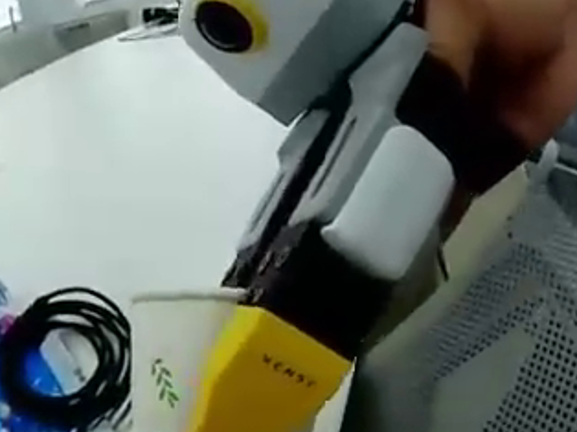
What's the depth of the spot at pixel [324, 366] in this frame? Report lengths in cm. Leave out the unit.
8.0

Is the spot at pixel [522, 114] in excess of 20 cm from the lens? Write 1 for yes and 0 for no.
0

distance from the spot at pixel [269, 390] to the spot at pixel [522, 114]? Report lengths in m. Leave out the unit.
0.134

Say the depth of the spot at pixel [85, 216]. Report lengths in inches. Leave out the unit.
15.1

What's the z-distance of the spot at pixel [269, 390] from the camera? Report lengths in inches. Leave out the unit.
3.1

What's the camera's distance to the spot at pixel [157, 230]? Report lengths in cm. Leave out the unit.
36.4

